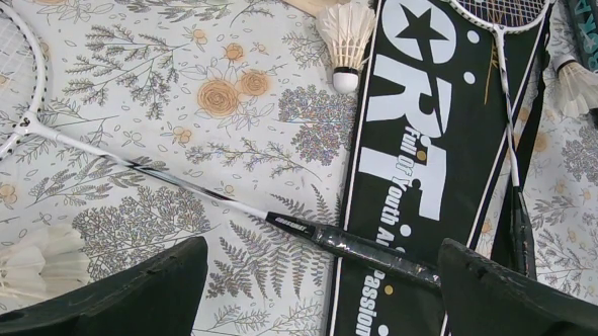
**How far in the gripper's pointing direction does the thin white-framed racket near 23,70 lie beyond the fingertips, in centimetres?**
22 centimetres

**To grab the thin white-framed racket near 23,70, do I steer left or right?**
Left

